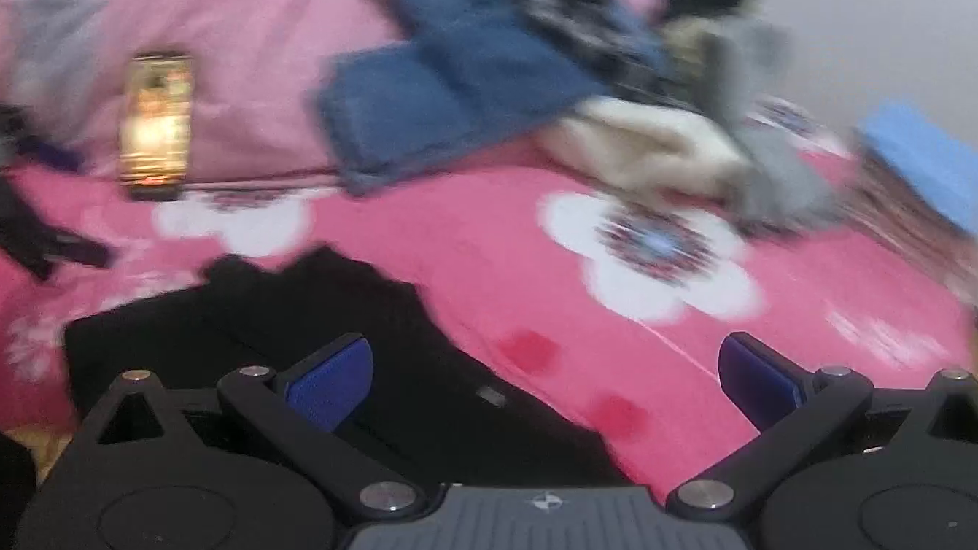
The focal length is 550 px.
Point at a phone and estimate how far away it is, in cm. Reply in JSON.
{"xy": [157, 125], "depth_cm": 46.1}
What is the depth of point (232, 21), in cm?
48.7
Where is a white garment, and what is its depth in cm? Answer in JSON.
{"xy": [643, 151], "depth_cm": 61.7}
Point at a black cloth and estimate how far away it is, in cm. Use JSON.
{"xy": [436, 417], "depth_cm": 37.1}
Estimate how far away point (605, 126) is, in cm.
62.1
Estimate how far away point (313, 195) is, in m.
0.531
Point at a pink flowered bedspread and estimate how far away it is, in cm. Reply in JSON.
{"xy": [509, 253], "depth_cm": 53.1}
